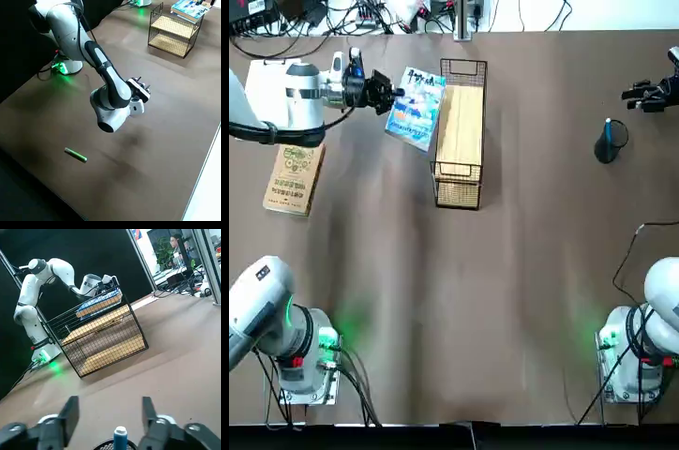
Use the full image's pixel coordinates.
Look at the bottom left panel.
Estimate how far the blue marker at <120, 433> sits to the left or right of the gripper tips. Use centimeters.
Answer: 0.8 centimeters right
In image space from the wrist cam, does the gripper go up or down toward the blue marker at <120, 433>?
1: up 2: down
Answer: 2
